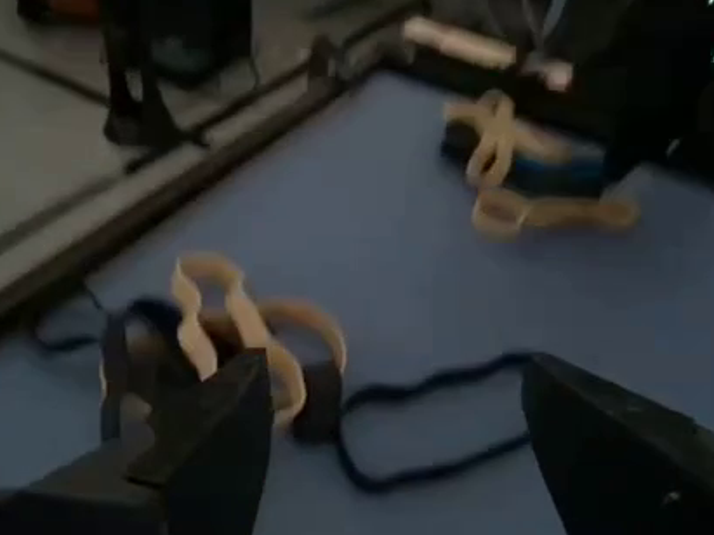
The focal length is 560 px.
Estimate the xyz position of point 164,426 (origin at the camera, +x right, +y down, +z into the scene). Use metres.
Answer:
(-0.025, 0.021, 0.072)

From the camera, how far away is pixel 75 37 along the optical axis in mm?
2492

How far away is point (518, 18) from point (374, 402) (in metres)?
3.021

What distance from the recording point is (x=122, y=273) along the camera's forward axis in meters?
0.378

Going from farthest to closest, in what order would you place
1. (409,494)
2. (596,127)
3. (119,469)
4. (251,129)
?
(596,127) > (251,129) > (409,494) > (119,469)

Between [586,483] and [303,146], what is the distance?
1.550ft

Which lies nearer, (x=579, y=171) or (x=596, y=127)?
(x=579, y=171)

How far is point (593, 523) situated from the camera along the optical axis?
8.2 cm

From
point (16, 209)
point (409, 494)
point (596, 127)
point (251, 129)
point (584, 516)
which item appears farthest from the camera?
point (16, 209)

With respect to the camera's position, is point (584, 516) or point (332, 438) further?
point (332, 438)

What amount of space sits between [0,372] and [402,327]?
0.786 feet

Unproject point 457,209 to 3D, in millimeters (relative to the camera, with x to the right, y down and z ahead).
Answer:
(86, -49, 482)

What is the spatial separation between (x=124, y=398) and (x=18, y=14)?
9.808ft

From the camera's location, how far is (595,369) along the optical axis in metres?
0.369

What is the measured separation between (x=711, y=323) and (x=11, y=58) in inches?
105.78

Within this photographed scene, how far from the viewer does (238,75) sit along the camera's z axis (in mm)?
2404

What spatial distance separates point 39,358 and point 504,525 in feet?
0.896

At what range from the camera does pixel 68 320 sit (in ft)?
1.116

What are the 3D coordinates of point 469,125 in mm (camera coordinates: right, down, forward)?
(106, -133, 534)

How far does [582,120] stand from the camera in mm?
599

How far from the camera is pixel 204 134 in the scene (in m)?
2.038

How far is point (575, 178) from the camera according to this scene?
0.504m

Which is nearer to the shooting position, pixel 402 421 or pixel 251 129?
pixel 402 421
